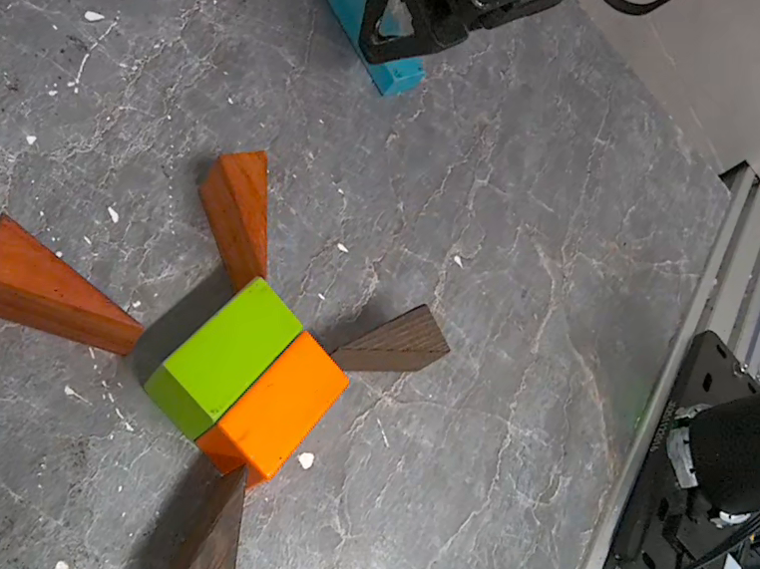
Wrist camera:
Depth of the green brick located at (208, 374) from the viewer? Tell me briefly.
Maybe 0.260 metres.
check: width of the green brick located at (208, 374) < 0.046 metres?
Yes.
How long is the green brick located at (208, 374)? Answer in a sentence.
It's about 0.065 metres long.
